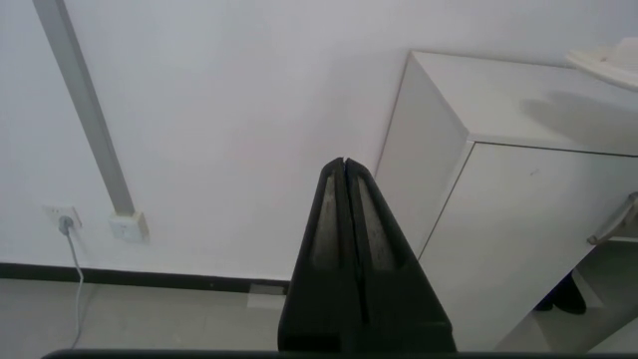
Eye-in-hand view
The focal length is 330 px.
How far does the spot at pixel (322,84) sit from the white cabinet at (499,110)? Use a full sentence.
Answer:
The vector from the white cabinet at (499,110) to the spot at pixel (322,84) has a length of 33.9 cm.
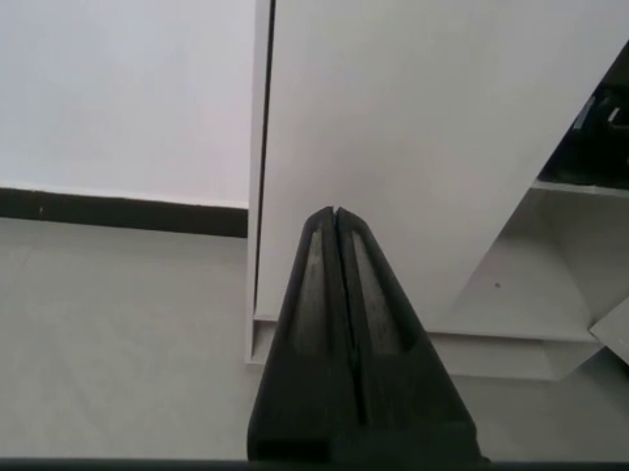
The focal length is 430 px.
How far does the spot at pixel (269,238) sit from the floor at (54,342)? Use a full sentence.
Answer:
The vector from the floor at (54,342) to the spot at pixel (269,238) has a length of 45.1 cm.
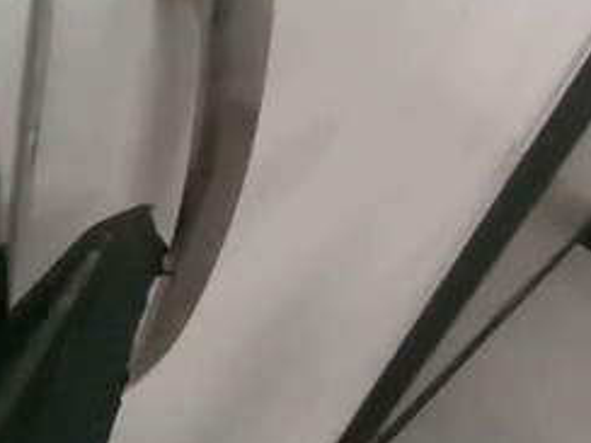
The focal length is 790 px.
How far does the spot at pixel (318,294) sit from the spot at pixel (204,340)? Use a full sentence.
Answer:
The vector from the spot at pixel (204,340) to the spot at pixel (318,294) has a length of 7.1 cm.
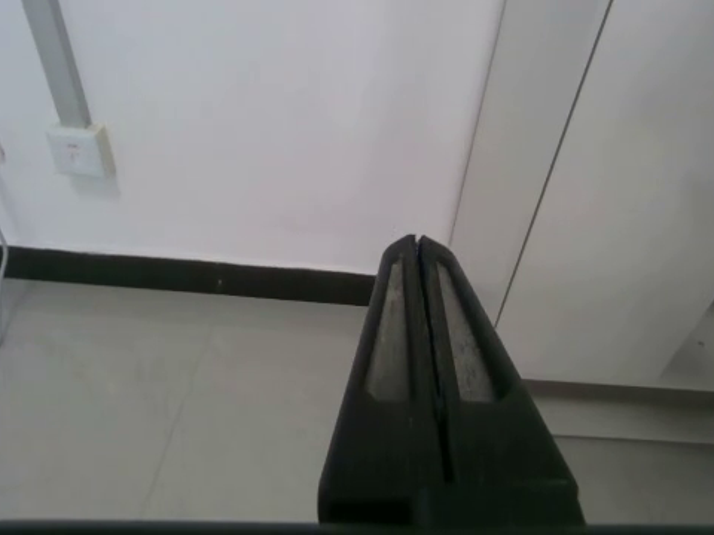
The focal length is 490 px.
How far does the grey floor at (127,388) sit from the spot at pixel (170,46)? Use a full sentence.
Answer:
The vector from the spot at pixel (170,46) to the grey floor at (127,388) has a length of 52.5 cm.
